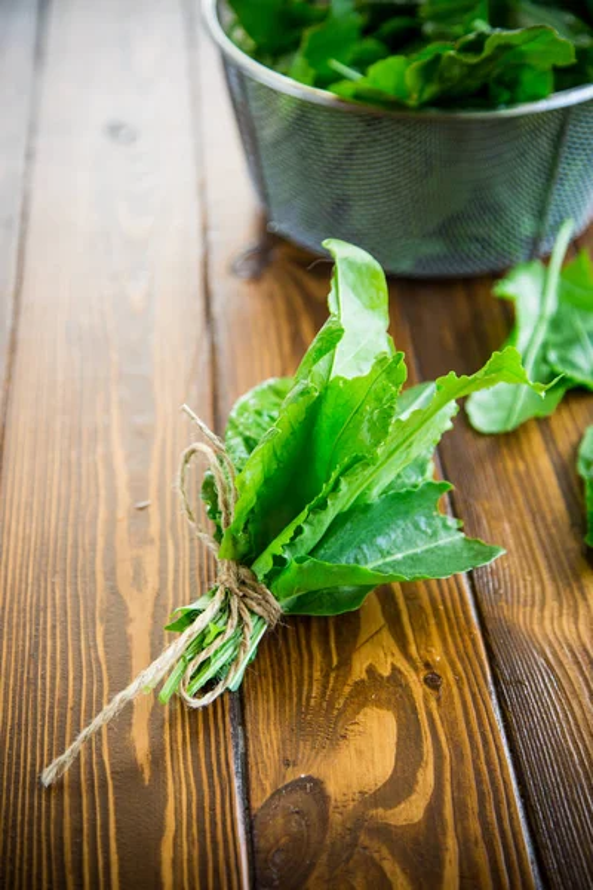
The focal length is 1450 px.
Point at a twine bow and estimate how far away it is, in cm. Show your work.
Pixel: (223, 598)
Edge pixels: (48, 785), (226, 450)
Span in pixels = √((226 − 48)² + (785 − 450)²) = 379 px
Physical span ≈ 13.7 cm
Distance from the camera = focal length × physical span / span in pixels = 1450 × 13.7 / 379 = 52.4 cm
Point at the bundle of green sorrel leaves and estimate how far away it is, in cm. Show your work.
Pixel: (338, 472)
Edge pixels: (236, 686), (383, 276)
Span in pixels = √((383 − 236)² + (686 − 276)²) = 436 px
Physical span ≈ 15.7 cm
Distance from the camera = focal length × physical span / span in pixels = 1450 × 15.7 / 436 = 52.2 cm
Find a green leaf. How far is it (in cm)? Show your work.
Pixel: (322, 410)
Edge pixels: (248, 561), (384, 276)
Span in pixels = √((384 − 248)² + (561 − 276)²) = 316 px
Physical span ≈ 11.3 cm
Distance from the camera = focal length × physical span / span in pixels = 1450 × 11.3 / 316 = 51.9 cm
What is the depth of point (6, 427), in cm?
62.2
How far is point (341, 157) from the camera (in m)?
0.64
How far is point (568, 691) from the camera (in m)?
0.54
